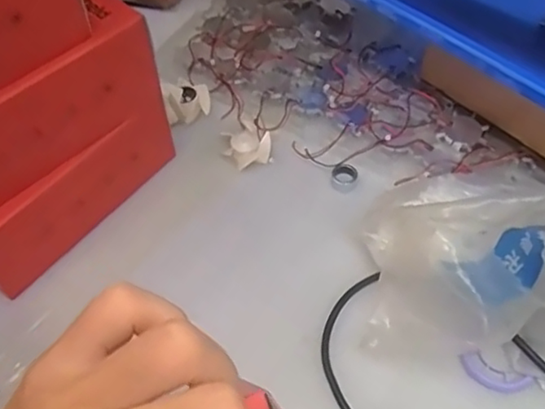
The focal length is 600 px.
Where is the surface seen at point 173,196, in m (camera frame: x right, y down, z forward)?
(-0.082, -0.006, 0.507)

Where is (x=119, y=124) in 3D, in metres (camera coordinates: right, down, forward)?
(-0.114, -0.059, 0.459)

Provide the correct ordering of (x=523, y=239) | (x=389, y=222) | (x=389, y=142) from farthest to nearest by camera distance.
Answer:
(x=389, y=142) → (x=389, y=222) → (x=523, y=239)

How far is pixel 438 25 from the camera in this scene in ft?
1.825

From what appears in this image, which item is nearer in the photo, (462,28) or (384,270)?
(384,270)

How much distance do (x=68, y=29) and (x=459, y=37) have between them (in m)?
0.343

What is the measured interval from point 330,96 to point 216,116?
0.352 feet

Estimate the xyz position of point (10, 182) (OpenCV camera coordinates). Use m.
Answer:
(-0.176, -0.014, 0.413)

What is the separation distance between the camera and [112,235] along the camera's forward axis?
0.487 m

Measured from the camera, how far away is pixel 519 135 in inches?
20.54

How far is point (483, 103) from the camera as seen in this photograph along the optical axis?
1.755 ft

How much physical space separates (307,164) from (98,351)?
0.363m

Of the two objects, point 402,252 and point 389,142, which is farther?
point 389,142

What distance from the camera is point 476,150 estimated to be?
0.514 m

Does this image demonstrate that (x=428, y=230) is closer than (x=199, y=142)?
Yes

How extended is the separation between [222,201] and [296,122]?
103 mm

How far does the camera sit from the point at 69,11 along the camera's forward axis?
0.386 meters

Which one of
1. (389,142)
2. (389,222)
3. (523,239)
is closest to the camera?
(523,239)

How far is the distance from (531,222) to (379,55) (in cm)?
26.3

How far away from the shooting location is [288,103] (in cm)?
55.5

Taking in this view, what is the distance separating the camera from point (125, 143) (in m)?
0.472

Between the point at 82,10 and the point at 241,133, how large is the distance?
0.577 feet

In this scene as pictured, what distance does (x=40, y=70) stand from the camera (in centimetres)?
39.0
